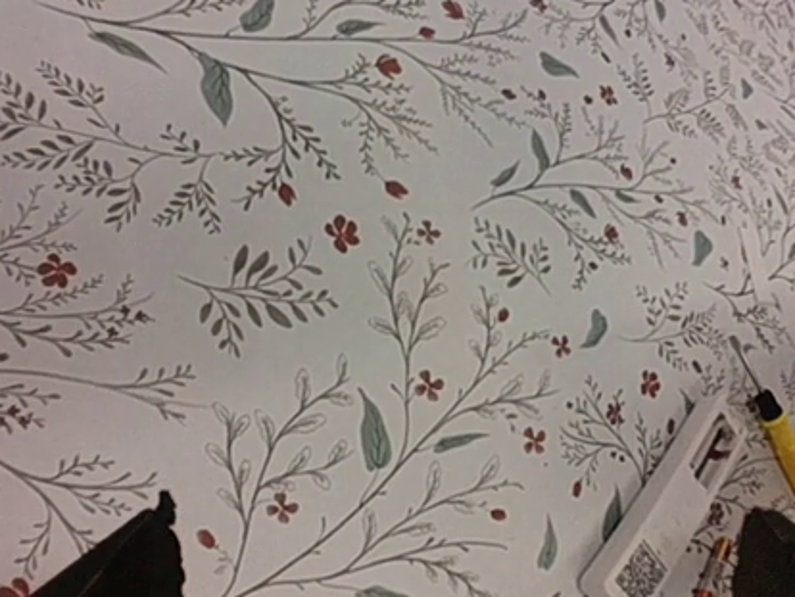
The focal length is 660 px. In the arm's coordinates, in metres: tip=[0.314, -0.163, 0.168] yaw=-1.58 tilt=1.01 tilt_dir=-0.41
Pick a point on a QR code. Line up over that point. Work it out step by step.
QR code: pixel (644, 573)
Where the gripper would land: (229, 523)
Error right in the picture ~ 0.194 m
Error up in the picture ~ -0.026 m
Picture right, in the arm's axes = (cos(yaw), sin(yaw)) = (cos(-1.58), sin(-1.58)) = (-0.009, -1.000)
Picture up, in the arm's axes = (-sin(yaw), cos(yaw)) = (1.000, -0.009)
Move = error right * picture right + error up * picture up = 0.194 * (-0.009, -1.000) + (-0.026) * (1.000, -0.009) = (-0.028, -0.194) m
Target = tip + move = (0.314, -0.163) + (-0.028, -0.194) = (0.286, -0.357) m
Distance to move = sqrt((-0.028)**2 + (-0.194)**2) = 0.196 m
Lined up before moving (within 0.02 m)? 0.196 >= 0.02, so no
